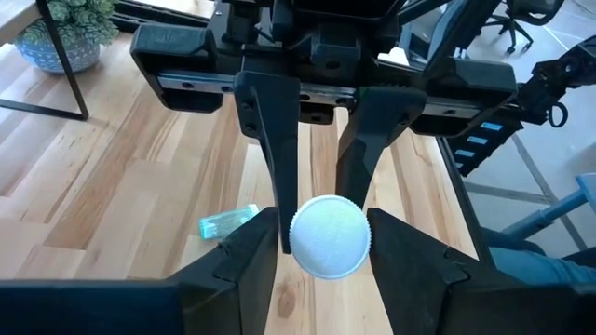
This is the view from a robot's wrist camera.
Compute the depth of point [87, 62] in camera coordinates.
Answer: Roughly 41.7 cm.
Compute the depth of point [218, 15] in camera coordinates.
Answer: Roughly 56.1 cm.
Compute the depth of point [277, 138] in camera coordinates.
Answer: Roughly 14.1 cm.
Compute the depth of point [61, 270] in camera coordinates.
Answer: Roughly 27.3 cm.
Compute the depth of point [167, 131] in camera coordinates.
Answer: Roughly 39.9 cm.
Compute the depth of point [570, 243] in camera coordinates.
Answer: Roughly 148.4 cm.
